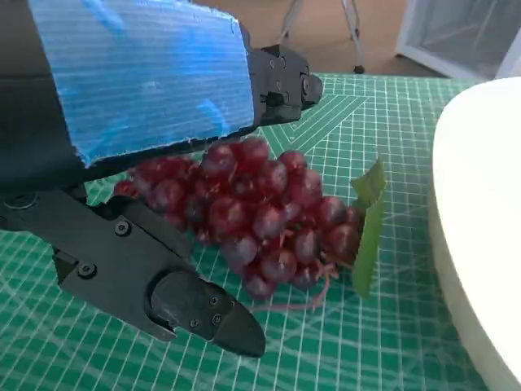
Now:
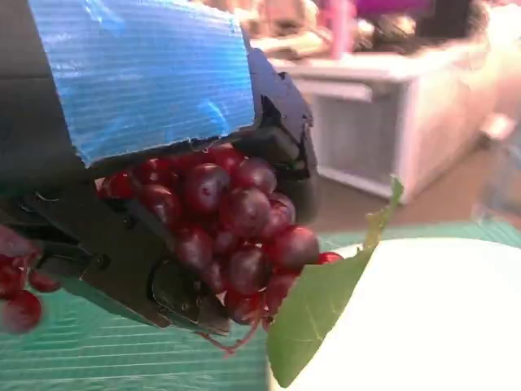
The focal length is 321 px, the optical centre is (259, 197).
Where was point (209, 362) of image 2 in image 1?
[334, 186]
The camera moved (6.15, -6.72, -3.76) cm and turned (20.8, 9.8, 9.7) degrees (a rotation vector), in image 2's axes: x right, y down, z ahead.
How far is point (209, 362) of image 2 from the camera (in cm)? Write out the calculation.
In image 1: (334, 186)
Lens distortion: small
Without the rotation = (334, 186) rotated by (-20.8, -9.8, -9.7) degrees = (287, 296)
Shift in x = 287 - 209 = 78 px
Pixels from centre = 287 - 259 = 28 px
Depth = (focal length * move right - pixels from centre * move ahead) / shift = (321 * 6.15 - 28 * (-3.76)) / 78 = (1974.15 - (-105.28)) / 78 = 2079.43 / 78 = 26.7 cm
